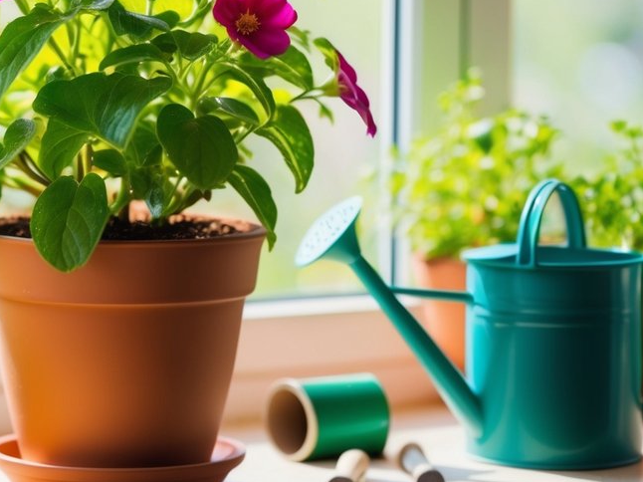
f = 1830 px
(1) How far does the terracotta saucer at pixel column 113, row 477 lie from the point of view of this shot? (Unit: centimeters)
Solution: 107.6 cm
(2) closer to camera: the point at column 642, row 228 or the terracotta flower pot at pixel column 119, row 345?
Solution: the terracotta flower pot at pixel column 119, row 345
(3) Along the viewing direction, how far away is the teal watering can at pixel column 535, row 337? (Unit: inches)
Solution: 46.1 in
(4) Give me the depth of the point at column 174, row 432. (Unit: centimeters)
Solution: 109.1 cm
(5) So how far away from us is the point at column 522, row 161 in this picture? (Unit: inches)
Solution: 55.0 in
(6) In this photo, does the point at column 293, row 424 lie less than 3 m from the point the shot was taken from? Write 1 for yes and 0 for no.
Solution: 1
